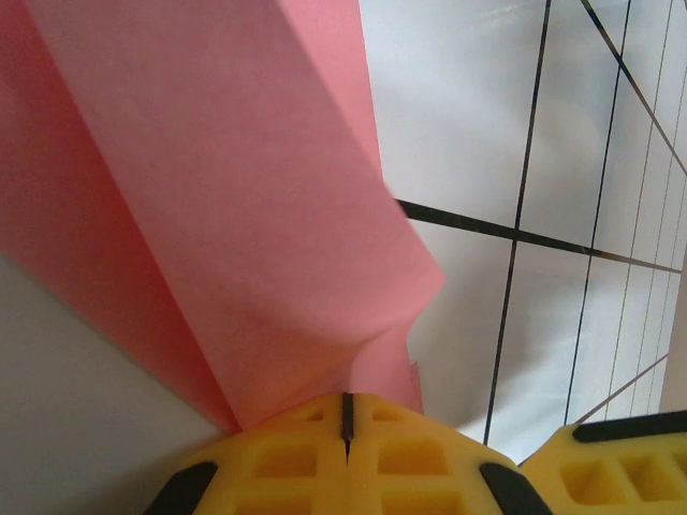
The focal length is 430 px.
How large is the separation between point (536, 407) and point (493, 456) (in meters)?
0.15

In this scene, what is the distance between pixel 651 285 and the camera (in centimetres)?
37.0

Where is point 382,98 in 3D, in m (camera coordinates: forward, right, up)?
(0.095, 0.009, 0.036)

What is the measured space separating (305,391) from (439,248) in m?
0.06

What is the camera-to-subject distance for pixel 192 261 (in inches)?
2.67

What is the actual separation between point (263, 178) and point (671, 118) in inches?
15.61

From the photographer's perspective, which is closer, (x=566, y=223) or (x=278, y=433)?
(x=278, y=433)

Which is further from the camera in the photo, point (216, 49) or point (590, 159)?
point (590, 159)

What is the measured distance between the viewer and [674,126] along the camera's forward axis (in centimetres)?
35.4

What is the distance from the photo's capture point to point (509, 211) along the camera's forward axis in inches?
5.81

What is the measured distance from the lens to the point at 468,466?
0.06 meters

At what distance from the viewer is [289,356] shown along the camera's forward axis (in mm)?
85

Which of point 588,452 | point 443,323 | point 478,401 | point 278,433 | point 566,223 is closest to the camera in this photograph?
point 278,433

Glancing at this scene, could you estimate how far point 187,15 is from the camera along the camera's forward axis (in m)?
0.06

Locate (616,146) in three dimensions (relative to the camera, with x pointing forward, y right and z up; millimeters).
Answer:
(235, 154, 64)

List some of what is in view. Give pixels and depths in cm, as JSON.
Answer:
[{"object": "folded paper", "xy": [236, 215], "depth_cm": 7.2}]

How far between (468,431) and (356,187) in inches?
4.00

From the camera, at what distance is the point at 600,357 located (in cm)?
26.8
